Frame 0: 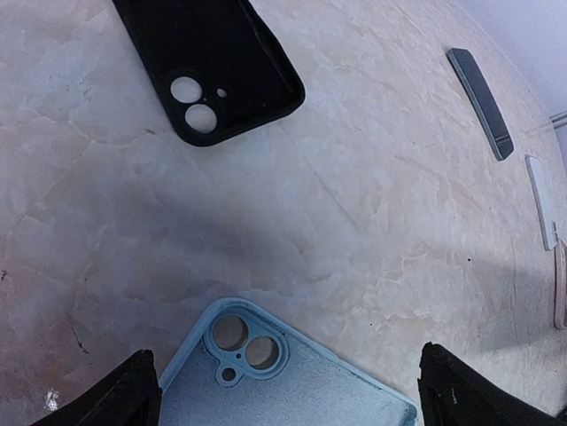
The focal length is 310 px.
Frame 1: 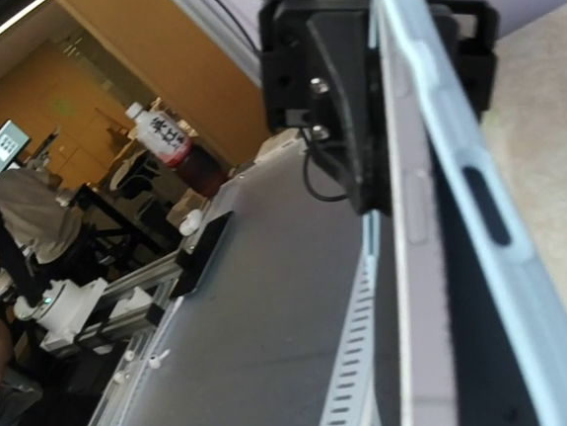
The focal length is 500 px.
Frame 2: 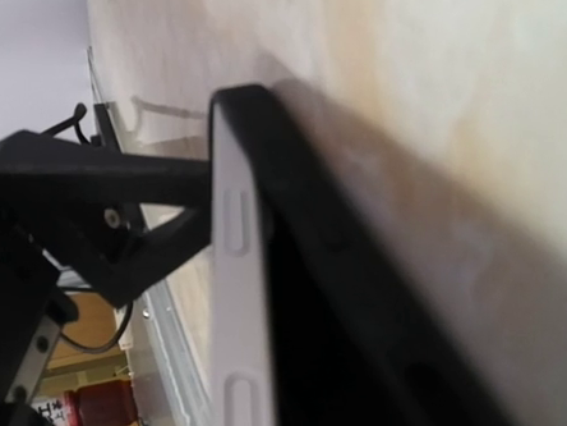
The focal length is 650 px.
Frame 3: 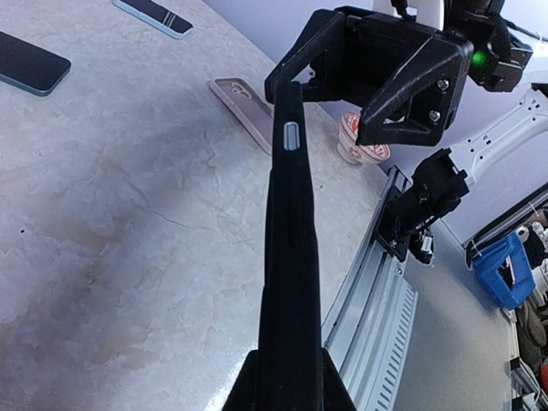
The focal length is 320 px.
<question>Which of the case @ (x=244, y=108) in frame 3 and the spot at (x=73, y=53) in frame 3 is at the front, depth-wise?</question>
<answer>The spot at (x=73, y=53) in frame 3.</answer>
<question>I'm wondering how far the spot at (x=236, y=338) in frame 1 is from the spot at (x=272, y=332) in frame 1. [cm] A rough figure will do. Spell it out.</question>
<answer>Six centimetres.</answer>
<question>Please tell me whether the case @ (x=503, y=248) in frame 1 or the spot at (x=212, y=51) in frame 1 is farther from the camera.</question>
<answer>The spot at (x=212, y=51) in frame 1.</answer>
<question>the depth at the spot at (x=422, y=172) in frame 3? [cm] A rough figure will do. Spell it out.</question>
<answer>Forty-eight centimetres.</answer>
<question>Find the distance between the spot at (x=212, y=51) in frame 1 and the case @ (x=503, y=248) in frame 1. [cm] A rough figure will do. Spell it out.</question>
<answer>One hundred fifty-one centimetres.</answer>
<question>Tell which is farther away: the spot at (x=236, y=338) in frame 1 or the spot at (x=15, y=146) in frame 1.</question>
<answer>The spot at (x=15, y=146) in frame 1.</answer>
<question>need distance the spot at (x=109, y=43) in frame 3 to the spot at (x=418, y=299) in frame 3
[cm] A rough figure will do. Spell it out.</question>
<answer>Fifty-nine centimetres.</answer>
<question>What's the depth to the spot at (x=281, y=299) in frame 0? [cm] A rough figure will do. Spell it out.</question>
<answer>Fifteen centimetres.</answer>
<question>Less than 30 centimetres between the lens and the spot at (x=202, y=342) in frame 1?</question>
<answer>No.</answer>
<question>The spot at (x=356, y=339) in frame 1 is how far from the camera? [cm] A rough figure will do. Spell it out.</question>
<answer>Forty-two centimetres.</answer>
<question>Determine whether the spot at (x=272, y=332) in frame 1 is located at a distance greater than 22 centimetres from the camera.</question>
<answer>Yes.</answer>
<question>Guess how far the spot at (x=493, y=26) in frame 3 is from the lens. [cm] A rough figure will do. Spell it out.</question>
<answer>Eighteen centimetres.</answer>
